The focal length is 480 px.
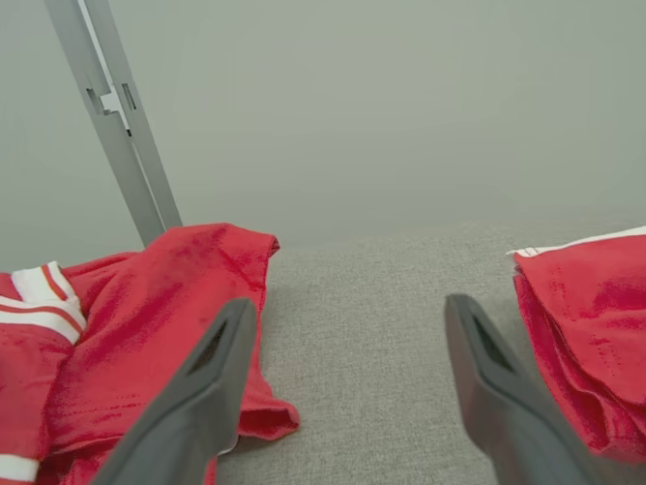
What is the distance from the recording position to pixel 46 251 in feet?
2.60

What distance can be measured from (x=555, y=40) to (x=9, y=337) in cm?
71.8

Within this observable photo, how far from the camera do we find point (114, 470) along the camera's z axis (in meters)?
0.06

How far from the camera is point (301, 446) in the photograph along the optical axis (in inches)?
9.36

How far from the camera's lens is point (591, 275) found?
0.24 m

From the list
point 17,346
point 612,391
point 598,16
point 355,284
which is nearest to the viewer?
point 612,391

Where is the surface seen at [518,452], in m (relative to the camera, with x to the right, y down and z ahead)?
(0.030, 0.032, 0.071)

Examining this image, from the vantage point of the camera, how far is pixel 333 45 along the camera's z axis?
0.66 metres

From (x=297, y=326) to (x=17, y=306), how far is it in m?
0.17

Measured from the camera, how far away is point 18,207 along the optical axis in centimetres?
76.5

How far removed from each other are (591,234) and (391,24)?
40.4 centimetres

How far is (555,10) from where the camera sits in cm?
64.5

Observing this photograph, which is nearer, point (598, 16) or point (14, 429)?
point (14, 429)

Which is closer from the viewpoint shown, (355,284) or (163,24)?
(355,284)

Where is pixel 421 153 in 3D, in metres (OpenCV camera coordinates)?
(0.148, -0.134, 0.729)

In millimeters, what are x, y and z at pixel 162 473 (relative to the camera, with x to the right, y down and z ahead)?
(-22, 32, 65)

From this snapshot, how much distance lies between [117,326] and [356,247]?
24.0 cm

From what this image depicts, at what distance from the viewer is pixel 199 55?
668 millimetres

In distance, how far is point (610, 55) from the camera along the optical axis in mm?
670

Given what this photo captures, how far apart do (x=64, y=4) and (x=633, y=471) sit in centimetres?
77.1

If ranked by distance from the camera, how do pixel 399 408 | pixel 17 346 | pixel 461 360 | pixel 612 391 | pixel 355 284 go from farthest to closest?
pixel 355 284, pixel 399 408, pixel 17 346, pixel 612 391, pixel 461 360

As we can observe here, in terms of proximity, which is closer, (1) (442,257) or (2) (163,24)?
(1) (442,257)

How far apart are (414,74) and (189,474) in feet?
2.24
